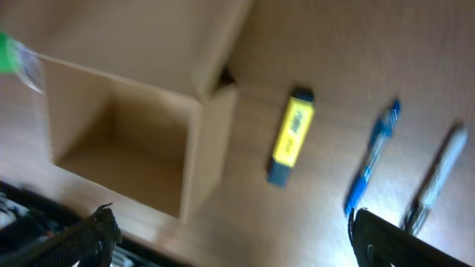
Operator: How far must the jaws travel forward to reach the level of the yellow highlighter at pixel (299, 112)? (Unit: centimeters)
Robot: 17.5
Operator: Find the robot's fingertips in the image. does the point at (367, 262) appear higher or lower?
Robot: Lower.
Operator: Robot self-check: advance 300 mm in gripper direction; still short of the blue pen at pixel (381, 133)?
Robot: No.
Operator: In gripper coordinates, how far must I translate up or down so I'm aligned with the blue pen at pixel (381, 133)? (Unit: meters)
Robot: down by 0.034
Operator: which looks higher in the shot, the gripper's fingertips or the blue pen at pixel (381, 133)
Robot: The blue pen at pixel (381, 133).
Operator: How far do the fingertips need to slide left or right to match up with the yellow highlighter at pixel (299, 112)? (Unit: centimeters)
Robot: right by 6.8
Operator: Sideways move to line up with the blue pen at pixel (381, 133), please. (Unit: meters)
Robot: right by 0.153
